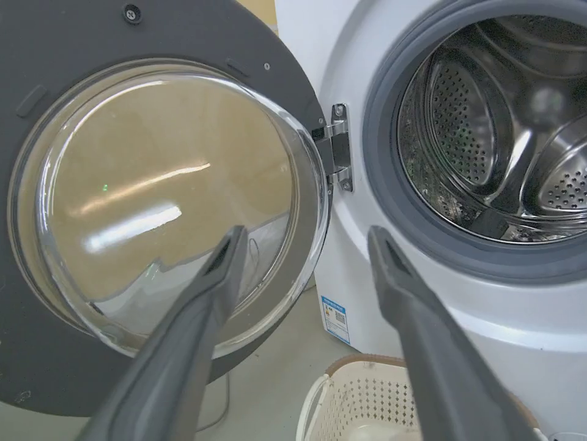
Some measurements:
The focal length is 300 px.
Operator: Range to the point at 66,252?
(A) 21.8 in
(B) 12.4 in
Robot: (B) 12.4 in
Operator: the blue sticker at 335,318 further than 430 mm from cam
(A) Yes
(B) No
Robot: (A) Yes
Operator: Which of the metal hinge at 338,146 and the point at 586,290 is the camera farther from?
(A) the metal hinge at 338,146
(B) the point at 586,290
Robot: (A) the metal hinge at 338,146
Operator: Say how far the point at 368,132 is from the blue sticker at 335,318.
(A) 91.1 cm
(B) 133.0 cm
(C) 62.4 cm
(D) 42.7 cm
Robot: (D) 42.7 cm
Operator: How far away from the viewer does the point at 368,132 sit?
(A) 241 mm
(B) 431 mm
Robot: (B) 431 mm
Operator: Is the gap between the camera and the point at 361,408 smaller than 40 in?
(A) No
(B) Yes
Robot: (B) Yes
